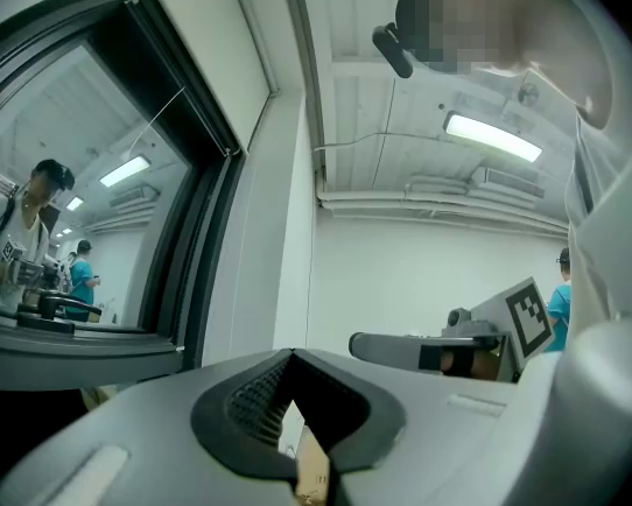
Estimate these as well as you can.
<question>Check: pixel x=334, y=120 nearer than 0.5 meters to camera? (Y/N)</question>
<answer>N</answer>
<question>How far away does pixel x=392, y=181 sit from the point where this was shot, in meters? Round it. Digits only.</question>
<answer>2.13</answer>
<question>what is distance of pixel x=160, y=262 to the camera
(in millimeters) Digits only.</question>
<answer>448</answer>
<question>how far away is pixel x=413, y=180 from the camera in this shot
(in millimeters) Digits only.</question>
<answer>1968</answer>
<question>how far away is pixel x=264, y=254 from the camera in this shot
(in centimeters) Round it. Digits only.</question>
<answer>52</answer>
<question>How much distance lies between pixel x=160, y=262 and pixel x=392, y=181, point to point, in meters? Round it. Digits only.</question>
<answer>2.44</answer>
